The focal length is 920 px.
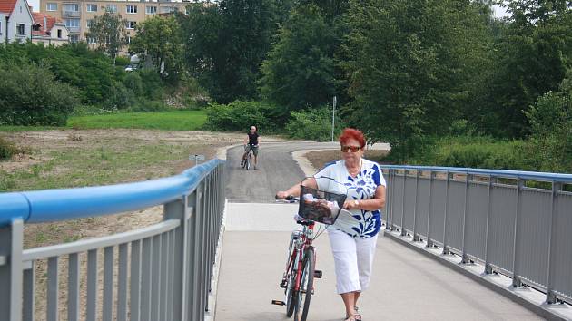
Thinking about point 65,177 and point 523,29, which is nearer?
point 65,177

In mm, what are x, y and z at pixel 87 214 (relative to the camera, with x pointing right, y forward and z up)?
(-490, 2264, -133)

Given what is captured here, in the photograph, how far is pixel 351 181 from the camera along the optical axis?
7367 mm

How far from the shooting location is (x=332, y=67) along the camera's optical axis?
66688 millimetres

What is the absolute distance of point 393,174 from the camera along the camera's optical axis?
54.5 ft

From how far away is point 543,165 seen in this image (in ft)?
93.7

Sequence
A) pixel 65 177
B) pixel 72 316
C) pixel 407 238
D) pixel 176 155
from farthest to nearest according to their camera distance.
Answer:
pixel 176 155, pixel 65 177, pixel 407 238, pixel 72 316

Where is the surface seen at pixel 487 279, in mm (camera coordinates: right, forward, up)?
(2236, 10188, -1328)

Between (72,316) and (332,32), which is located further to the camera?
(332,32)

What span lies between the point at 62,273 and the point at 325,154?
43822mm

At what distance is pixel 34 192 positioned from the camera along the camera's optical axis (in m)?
2.04

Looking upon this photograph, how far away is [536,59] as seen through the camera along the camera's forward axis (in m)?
42.2

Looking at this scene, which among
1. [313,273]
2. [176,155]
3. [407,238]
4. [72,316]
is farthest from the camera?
[176,155]

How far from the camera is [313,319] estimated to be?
27.0ft

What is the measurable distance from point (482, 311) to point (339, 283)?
2101mm

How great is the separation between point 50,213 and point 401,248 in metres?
12.8

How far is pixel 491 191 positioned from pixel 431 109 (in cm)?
3075

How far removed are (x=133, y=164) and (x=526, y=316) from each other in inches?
1121

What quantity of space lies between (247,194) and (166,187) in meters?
25.4

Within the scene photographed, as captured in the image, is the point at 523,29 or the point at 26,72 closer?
the point at 523,29

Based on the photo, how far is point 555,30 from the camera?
136 ft

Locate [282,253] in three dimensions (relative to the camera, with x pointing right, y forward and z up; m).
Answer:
(-0.05, 13.77, -1.40)

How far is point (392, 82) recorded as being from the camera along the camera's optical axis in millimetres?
40188
